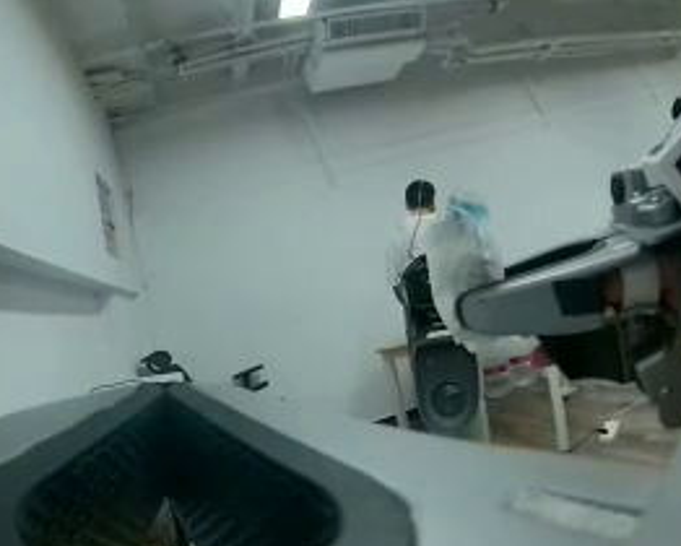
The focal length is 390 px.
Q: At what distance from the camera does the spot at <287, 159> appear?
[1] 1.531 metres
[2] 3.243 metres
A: 2
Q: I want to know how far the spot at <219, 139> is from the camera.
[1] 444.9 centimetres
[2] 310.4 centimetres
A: 2
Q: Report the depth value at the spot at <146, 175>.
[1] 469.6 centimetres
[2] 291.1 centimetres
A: 2
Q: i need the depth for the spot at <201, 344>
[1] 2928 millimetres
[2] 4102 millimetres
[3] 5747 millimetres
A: 1
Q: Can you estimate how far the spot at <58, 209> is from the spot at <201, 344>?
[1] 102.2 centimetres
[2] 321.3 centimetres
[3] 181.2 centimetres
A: 3
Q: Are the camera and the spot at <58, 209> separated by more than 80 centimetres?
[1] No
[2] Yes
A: 2
